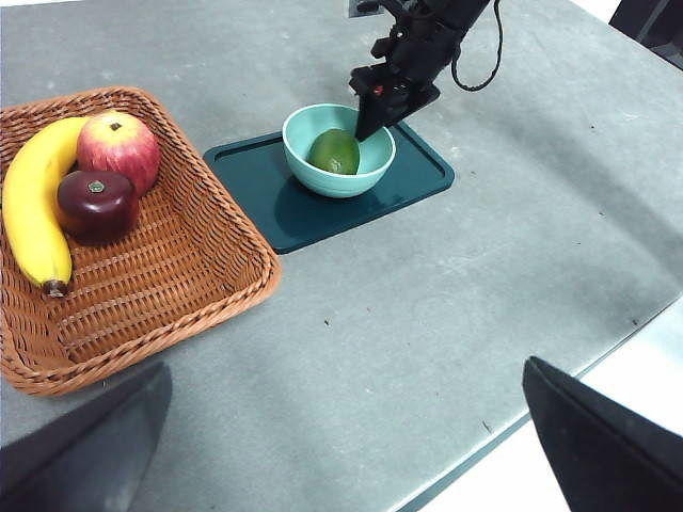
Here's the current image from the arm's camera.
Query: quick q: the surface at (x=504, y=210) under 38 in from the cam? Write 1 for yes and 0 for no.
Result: 1
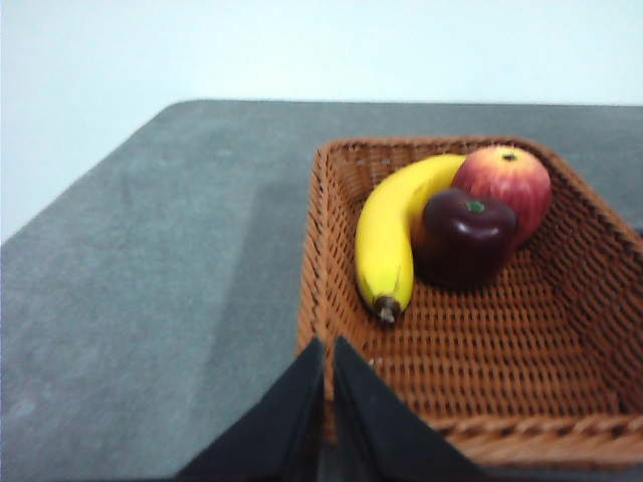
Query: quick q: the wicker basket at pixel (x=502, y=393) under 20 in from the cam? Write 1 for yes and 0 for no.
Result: 1
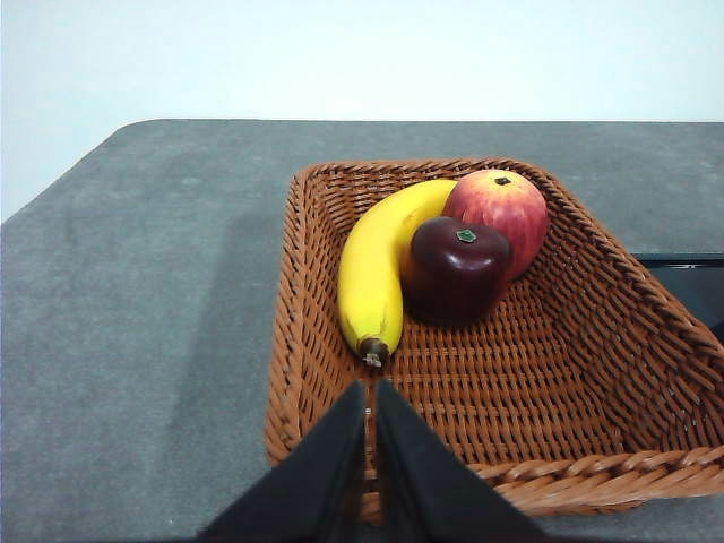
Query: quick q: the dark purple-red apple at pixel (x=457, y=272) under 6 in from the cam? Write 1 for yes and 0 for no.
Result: 0
